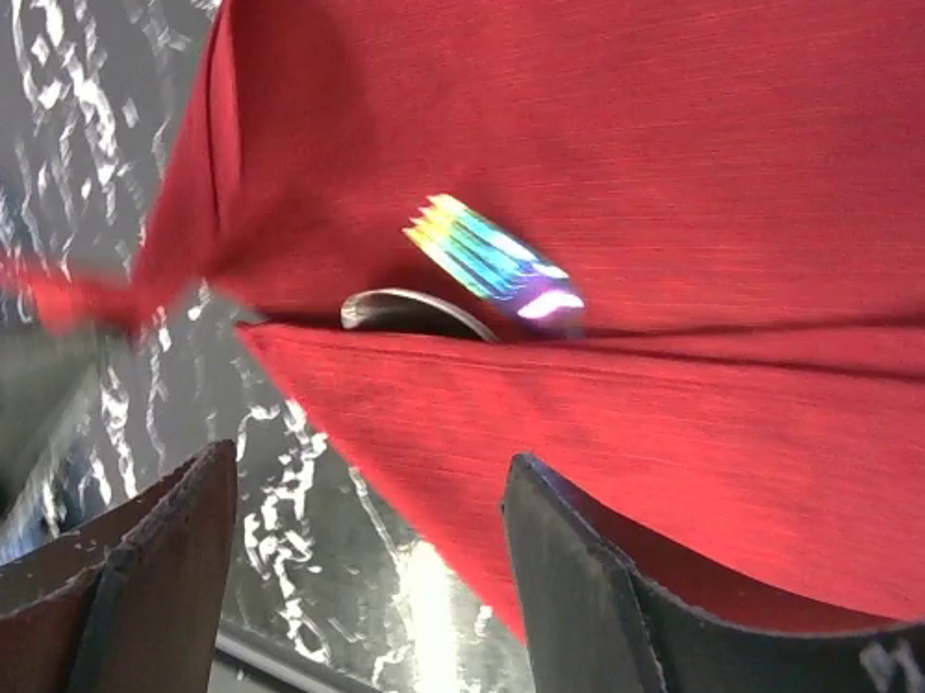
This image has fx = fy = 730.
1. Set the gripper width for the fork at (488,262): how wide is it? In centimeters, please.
2.3
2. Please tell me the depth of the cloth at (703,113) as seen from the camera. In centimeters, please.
19.2
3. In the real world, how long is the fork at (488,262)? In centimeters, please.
6.5
